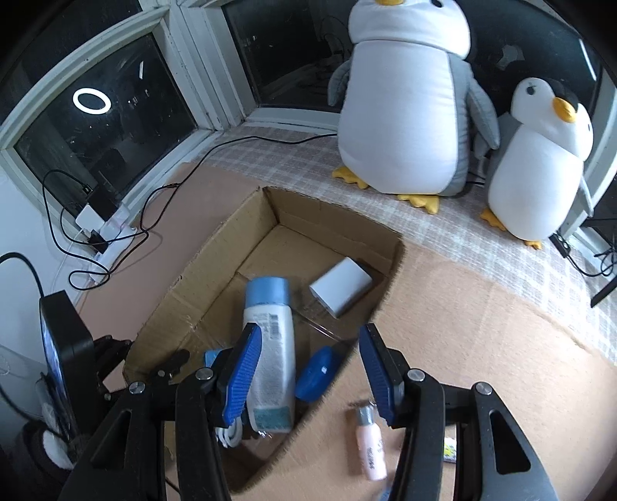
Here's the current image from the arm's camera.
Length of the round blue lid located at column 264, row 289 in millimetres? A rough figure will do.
42
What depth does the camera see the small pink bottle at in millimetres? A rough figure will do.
156
